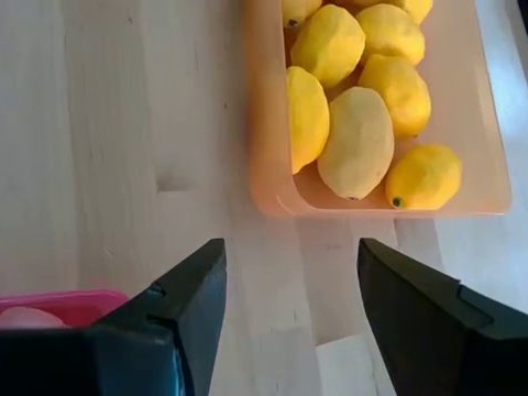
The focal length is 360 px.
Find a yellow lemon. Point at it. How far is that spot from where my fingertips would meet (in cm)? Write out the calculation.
Where the fingertips would meet: at (292, 258), depth ≈ 10.9 cm
Yellow lemon: at (329, 45), depth ≈ 24.9 cm
Ahead = object depth - fingertip depth = 24.9 - 10.9 = 14.0 cm
Right of the fingertips ≈ 4.0 cm
Down from the fingertips ≈ -12.5 cm
Distance = √(ahead² + right² + down²) = √(14.0² + 4.0² + (-12.5)²) = 19.2 cm
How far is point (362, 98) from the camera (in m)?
0.248
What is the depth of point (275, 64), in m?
0.222
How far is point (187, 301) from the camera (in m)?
0.068
